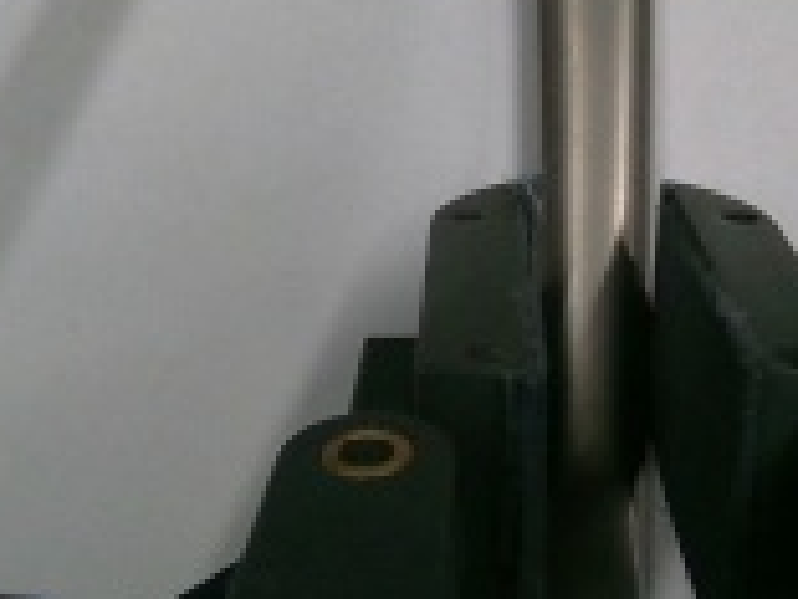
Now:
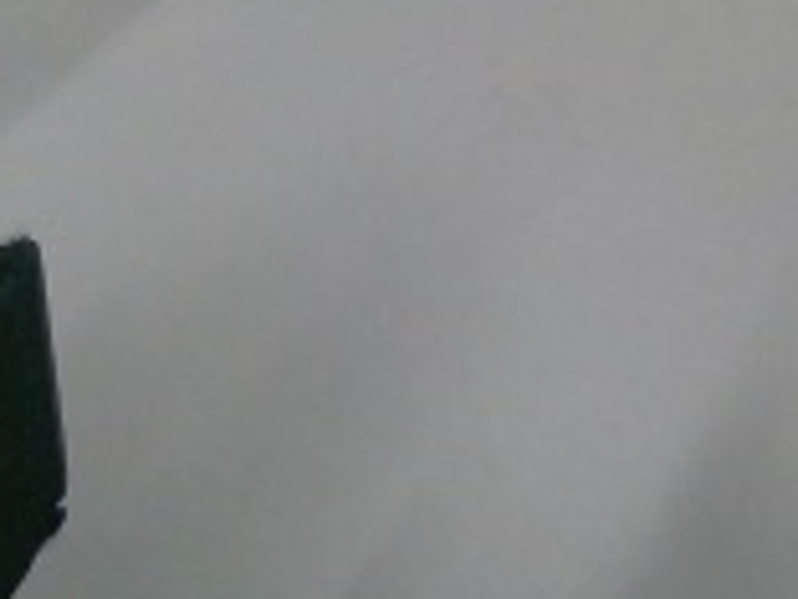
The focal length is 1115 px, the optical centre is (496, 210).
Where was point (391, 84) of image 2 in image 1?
hidden
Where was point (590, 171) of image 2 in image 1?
hidden
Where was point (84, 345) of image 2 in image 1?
out of view
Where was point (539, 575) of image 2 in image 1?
out of view
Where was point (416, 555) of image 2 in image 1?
out of view
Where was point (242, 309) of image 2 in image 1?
out of view
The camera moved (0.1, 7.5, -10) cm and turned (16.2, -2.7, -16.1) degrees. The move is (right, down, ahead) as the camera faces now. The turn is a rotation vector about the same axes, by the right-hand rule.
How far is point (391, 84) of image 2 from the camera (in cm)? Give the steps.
Same point in image 1: hidden, so can't triangulate
Estimated depth ≈ 19.7 cm
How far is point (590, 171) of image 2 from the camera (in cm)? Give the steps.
Same point in image 1: hidden, so can't triangulate
Estimated depth ≈ 19.0 cm
